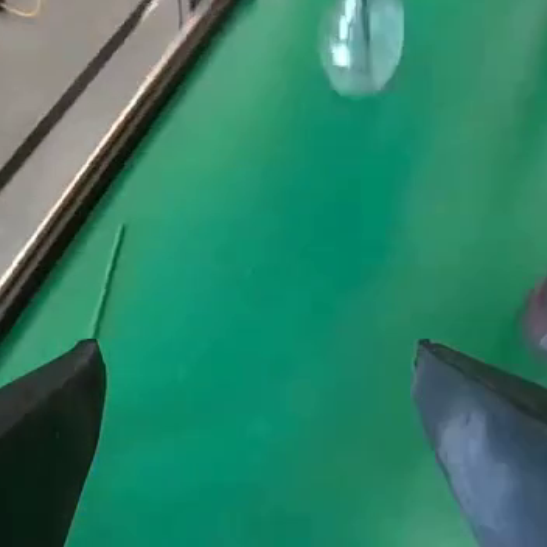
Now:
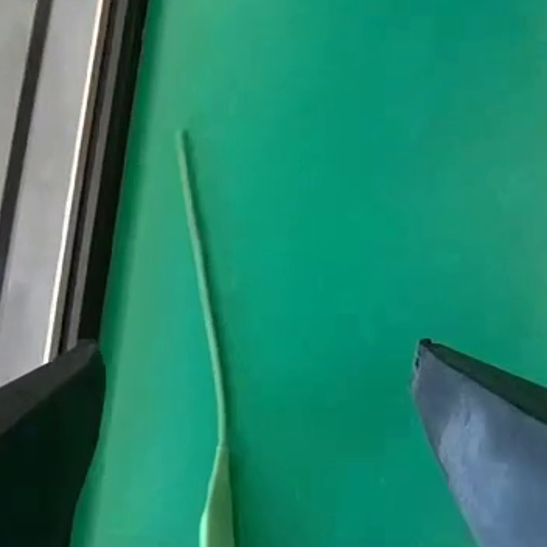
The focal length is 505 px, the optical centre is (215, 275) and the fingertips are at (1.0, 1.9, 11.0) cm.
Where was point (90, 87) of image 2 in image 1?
[81, 182]
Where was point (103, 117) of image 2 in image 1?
[74, 204]
